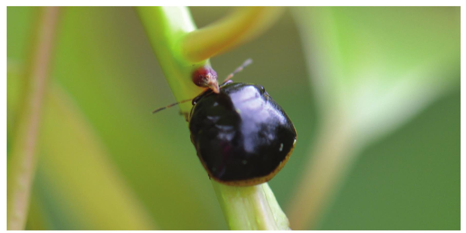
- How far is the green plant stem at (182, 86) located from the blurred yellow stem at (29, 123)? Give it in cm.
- 0.9 cm.
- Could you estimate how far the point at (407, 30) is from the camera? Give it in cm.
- 4.8 cm.
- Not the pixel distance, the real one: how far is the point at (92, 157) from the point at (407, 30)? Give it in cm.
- 2.4 cm.
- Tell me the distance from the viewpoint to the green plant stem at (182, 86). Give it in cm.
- 2.8 cm.
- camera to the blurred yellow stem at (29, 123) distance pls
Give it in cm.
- 3.2 cm.
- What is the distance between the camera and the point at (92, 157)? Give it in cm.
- 4.2 cm.
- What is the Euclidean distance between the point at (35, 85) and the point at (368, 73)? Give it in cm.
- 2.2 cm.
